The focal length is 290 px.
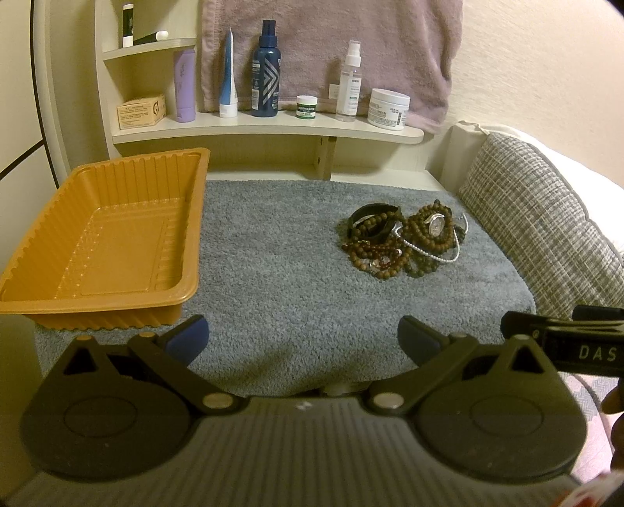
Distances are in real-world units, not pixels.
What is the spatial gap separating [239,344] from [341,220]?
0.21 meters

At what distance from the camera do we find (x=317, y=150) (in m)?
0.46

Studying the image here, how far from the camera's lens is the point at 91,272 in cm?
25.9

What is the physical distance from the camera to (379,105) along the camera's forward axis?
393 millimetres

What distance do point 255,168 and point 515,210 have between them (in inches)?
16.64

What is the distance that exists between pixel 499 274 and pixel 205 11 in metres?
0.55

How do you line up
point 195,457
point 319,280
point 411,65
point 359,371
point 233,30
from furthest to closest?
point 411,65 > point 233,30 > point 319,280 > point 359,371 > point 195,457

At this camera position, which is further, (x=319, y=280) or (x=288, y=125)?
(x=288, y=125)

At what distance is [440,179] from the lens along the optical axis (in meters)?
0.58

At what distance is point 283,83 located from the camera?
403 mm

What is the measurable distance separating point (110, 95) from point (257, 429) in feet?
1.48

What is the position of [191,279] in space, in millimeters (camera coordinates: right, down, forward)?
(-78, 23, 186)

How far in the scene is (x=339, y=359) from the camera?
223 mm

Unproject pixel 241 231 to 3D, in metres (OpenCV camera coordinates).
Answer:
(-0.075, -0.017, 0.334)

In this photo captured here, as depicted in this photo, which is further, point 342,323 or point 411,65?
point 411,65

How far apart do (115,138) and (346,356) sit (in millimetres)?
412

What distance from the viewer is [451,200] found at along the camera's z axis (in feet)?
1.48

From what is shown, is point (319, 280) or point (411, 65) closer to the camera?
point (319, 280)

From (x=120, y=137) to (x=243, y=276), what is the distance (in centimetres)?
28.6

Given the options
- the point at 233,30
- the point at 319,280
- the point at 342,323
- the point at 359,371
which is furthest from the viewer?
the point at 233,30

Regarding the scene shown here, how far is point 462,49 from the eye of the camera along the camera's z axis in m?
0.41

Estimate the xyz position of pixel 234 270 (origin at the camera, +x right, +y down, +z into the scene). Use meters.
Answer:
(-0.072, 0.024, 0.287)

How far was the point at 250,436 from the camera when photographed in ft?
0.15
